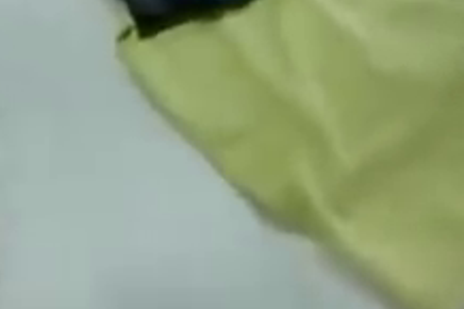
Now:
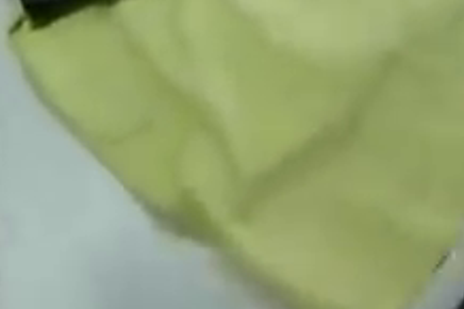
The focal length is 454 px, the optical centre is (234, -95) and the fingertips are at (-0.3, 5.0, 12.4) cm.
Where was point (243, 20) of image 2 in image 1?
[339, 40]
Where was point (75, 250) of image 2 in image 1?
[183, 241]
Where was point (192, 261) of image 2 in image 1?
[296, 251]
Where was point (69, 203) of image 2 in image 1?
[179, 200]
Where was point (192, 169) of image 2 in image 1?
[295, 170]
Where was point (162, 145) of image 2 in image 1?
[267, 149]
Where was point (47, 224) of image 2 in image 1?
[156, 219]
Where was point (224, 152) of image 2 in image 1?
[322, 155]
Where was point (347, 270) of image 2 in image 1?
[427, 260]
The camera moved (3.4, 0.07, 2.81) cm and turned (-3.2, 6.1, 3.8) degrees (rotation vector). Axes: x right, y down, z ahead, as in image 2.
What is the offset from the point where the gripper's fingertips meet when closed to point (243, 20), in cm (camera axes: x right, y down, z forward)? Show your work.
In image 1: (339, 40)
Lens distortion: too large to triangulate
Estimated depth ≈ 24.5 cm
Right of the camera = (x − centre x) × depth ÷ focal length = (243 − 234) × 24.5 ÷ 454 = 0.5 cm
Down from the camera = (y − centre y) × depth ÷ focal length = (20 − (-95)) × 24.5 ÷ 454 = 6.2 cm
Offset = (right, down, depth) − fingertips = (0.5, 6.2, 24.5) − (-0.3, 5.0, 12.4) = (0.8, 1.2, 12.1) cm
Is that point where the fingertips would close? no
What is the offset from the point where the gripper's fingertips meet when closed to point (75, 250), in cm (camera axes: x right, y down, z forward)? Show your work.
In image 1: (183, 241)
Lens distortion: too large to triangulate
Estimated depth ≈ 13.5 cm
Right of the camera ≈ -6.4 cm
Down from the camera ≈ 13.9 cm
Offset = (right, down, depth) − fingertips = (-6.4, 13.9, 13.5) − (-0.3, 5.0, 12.4) = (-6.1, 8.9, 1.1) cm
Is that point where the fingertips would close? no
